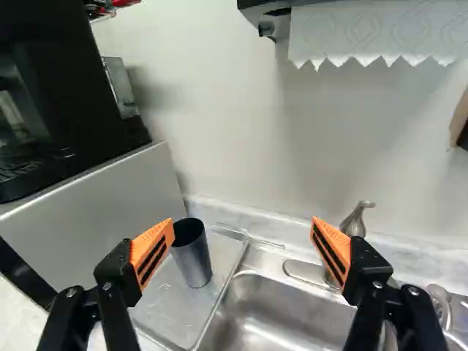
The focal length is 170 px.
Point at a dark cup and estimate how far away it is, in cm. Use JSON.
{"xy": [191, 255], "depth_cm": 37.9}
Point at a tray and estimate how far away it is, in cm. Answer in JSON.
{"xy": [172, 311], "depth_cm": 40.7}
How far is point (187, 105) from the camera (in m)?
0.481
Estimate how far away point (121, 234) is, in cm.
39.6
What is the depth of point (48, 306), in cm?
28.9
